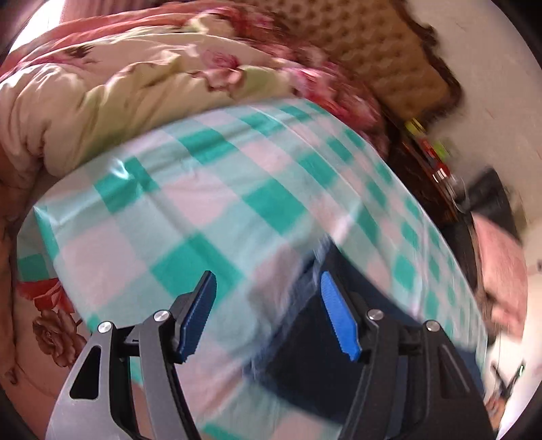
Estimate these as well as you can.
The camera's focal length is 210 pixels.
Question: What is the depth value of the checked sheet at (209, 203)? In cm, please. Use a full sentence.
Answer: The estimated depth of the checked sheet at (209, 203) from the camera is 19.5 centimetres.

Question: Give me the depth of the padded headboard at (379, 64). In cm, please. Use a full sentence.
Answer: Looking through the camera, the padded headboard at (379, 64) is about 89.9 centimetres away.

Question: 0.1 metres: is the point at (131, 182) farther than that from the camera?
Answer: Yes.

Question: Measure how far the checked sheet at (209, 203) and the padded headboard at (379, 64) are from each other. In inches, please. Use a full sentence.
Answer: As the crow flies, the checked sheet at (209, 203) to the padded headboard at (379, 64) is 55.8 inches.

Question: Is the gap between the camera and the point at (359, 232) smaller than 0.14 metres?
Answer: No.

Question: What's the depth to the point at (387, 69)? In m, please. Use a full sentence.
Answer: From the viewpoint of this photo, the point at (387, 69) is 0.892 metres away.

